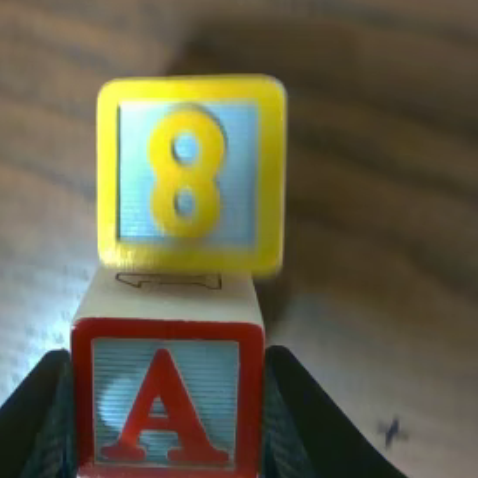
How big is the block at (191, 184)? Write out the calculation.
True span ≈ 3.0 cm
Edges: (191, 77), (191, 271)
Span in the image = 271 - 77 = 194 px
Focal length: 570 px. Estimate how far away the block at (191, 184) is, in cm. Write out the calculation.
Distance = focal length * true span / span in the image = 570 * 3.0 / 194 = 8.8 cm
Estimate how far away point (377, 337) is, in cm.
11.3
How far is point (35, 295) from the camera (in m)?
0.127
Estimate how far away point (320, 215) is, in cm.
11.3
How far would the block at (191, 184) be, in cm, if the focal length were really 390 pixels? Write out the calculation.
Distance = focal length * true span / span in the image = 390 * 3.0 / 194 = 6.0 cm
